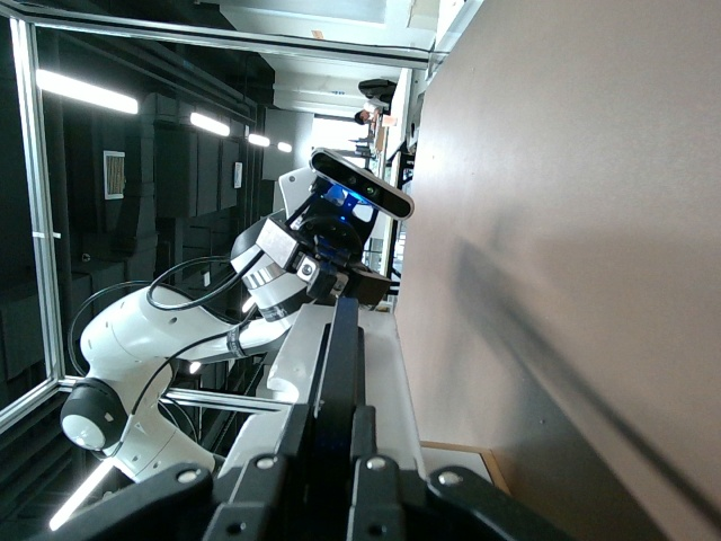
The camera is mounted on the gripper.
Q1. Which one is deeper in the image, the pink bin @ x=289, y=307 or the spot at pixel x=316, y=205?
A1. no pink bin in view

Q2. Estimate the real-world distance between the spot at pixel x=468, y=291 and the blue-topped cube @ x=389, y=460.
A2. no blue-topped cube in view

